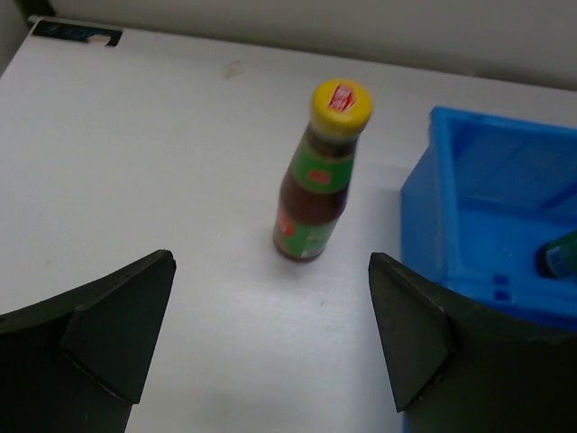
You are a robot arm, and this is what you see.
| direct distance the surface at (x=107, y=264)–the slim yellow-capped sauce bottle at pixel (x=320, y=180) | 0.225 metres |
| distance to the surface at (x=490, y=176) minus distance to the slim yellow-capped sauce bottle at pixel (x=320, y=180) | 0.128 metres |
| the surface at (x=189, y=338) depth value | 0.306 metres |
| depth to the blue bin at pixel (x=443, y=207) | 0.255 metres |
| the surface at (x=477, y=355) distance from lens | 0.066 metres |
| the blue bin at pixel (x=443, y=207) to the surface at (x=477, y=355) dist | 0.208 metres |
